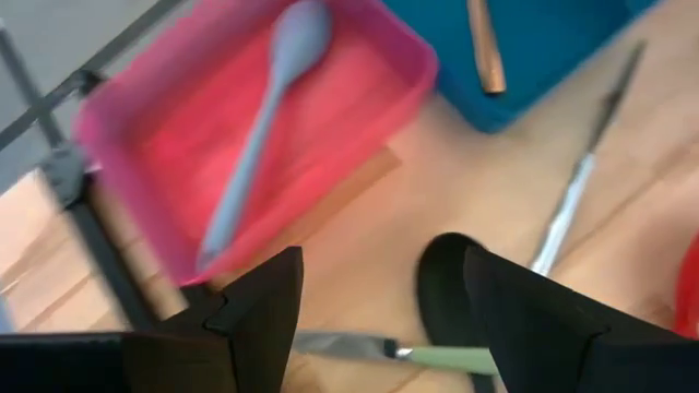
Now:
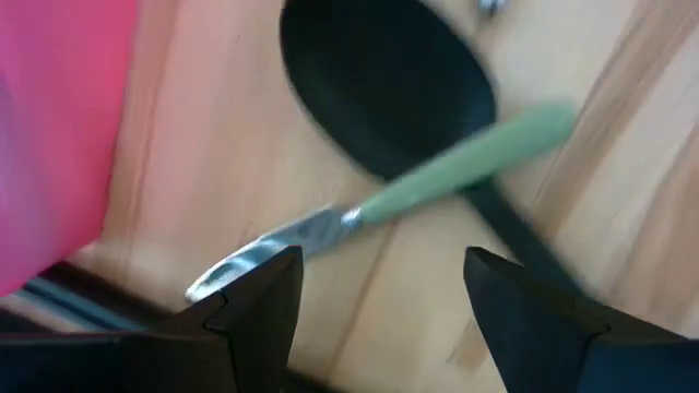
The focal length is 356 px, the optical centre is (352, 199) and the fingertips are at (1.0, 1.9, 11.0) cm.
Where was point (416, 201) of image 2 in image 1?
[441, 364]
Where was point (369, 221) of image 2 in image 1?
[413, 360]
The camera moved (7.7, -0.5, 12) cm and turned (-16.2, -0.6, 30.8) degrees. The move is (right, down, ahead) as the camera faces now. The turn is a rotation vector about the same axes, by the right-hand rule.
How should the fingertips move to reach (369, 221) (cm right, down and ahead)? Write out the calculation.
In image 1: (413, 360)
Lens distortion: small
Without the rotation = (413, 360) rotated by (16.2, 0.6, -30.8) degrees = (456, 205)
Shift in x = 456 - 369 = 87 px
Pixels from centre = 456 - 352 = 104 px
Depth = (focal length × move right - pixels from centre × move ahead) / shift = (356 × 7.7 - 104 × 12) / 87 = (2741.2 - 1248) / 87 = 1493.2 / 87 = 17.2 cm
Right of the camera = (x - centre x) × depth / focal length = (369 - 352) × 17.2 / 356 = 0.8 cm
Down from the camera = (y - centre y) × depth / focal length = (221 - 199) × 17.2 / 356 = 1.1 cm
From the fingertips = (right, down, depth) - fingertips = (0.8, 1.1, 17.2) - (1.0, 1.9, 11.0) = (-0.2, -0.8, 6.2) cm
Would closing now pinch that exact spot? no
